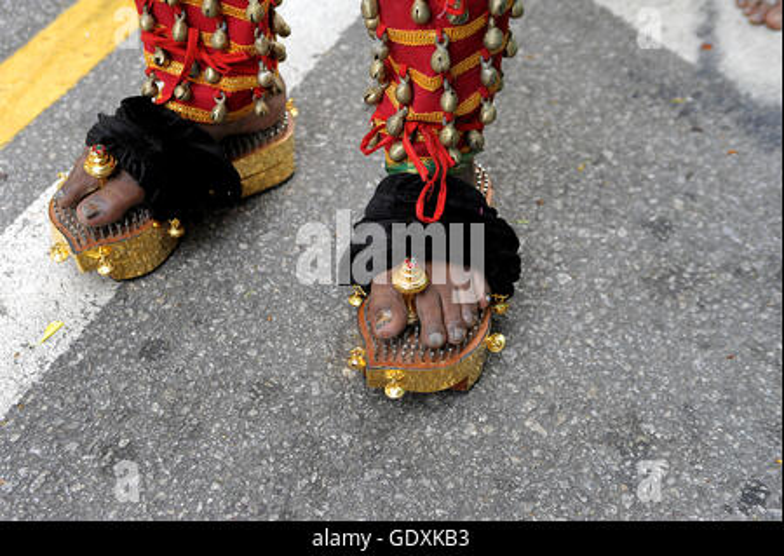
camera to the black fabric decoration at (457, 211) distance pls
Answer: 950 mm.
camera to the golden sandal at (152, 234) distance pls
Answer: 1026 mm.
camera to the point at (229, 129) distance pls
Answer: 1063 mm.
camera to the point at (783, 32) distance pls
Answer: 1358 mm.
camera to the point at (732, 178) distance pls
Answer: 1217 mm.
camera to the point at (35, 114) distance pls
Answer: 1196 mm.
